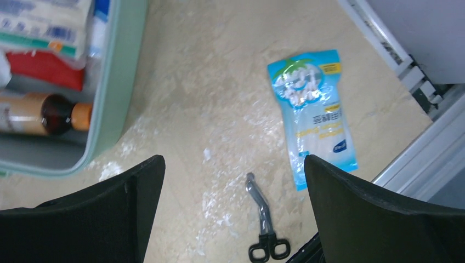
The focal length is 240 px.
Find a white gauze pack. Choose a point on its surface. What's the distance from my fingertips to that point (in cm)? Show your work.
Where the fingertips would meet: pixel (234, 159), depth ≈ 15.0 cm
White gauze pack: pixel (304, 75), depth ≈ 28.6 cm
Forward = object depth − fingertip depth = 28.6 − 15.0 = 13.6 cm
Right of the fingertips ≈ 8.3 cm
Down from the fingertips ≈ -8.8 cm
Distance = √(forward² + right² + down²) = √(13.6² + 8.3² + (-8.8)²) = 18.2 cm
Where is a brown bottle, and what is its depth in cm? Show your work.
Position in the image: (36, 113)
Opposite edges: (44, 134), (46, 93)
Apparent size = √((46 − 44)² + (134 − 93)²) = 41 px
Physical size ≈ 4.1 cm
Depth = focal length × physical size ÷ apparent size = 240 × 4.1 ÷ 41 = 24.0 cm
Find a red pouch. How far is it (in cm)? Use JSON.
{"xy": [39, 66], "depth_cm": 24.0}
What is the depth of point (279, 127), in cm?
31.3
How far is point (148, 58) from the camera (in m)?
0.277
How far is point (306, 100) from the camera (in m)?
0.291
